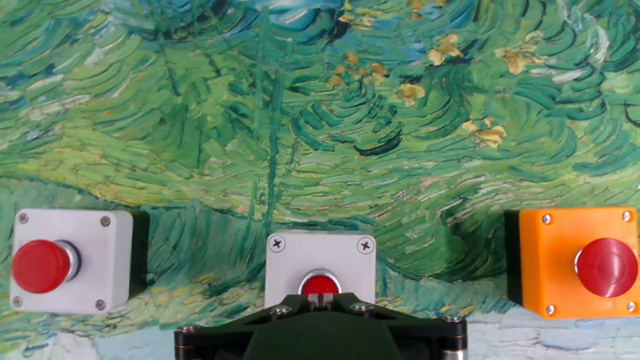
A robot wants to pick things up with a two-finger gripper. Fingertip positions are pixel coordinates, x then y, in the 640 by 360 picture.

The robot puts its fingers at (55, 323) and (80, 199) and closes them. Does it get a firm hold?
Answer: Yes

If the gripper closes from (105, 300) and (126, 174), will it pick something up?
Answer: No

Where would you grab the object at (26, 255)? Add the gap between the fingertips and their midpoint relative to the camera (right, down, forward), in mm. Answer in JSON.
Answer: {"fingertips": [[52, 323], [64, 199]], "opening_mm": 86, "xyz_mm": [-186, 52, 318]}

